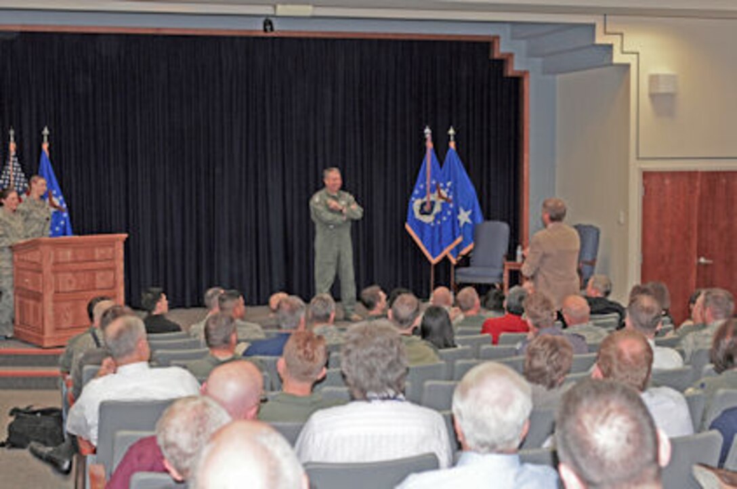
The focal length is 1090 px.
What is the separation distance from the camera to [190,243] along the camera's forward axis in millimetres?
12492

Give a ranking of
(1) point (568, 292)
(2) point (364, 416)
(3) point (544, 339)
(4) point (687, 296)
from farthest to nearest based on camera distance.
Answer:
(4) point (687, 296) → (1) point (568, 292) → (3) point (544, 339) → (2) point (364, 416)

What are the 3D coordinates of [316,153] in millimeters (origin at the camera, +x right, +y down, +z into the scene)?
(-600, -1055, 12664)

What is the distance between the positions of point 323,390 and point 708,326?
97.9 inches

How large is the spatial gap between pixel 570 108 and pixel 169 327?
666 cm

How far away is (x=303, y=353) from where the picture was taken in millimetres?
4066

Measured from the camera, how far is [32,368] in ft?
28.7

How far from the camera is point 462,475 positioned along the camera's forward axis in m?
2.75

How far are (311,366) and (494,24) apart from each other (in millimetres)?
8910

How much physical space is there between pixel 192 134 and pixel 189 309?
1973 mm

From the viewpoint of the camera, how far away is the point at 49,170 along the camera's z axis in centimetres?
1138

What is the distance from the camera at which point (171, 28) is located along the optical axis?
1162cm

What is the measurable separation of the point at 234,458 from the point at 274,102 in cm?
1087

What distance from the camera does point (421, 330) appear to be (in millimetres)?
6086

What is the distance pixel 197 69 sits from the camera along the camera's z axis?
480 inches

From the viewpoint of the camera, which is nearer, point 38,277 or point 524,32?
point 38,277

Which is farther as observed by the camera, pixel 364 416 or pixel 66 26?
pixel 66 26

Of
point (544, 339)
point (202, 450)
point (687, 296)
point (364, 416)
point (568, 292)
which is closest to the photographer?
point (202, 450)

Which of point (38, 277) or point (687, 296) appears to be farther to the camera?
point (687, 296)

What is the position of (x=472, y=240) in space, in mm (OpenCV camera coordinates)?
(1178, -50, 12391)

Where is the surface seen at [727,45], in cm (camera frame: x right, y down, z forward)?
(359, -200, 1095)

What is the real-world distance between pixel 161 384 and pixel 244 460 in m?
2.71

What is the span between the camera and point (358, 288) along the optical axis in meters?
12.9
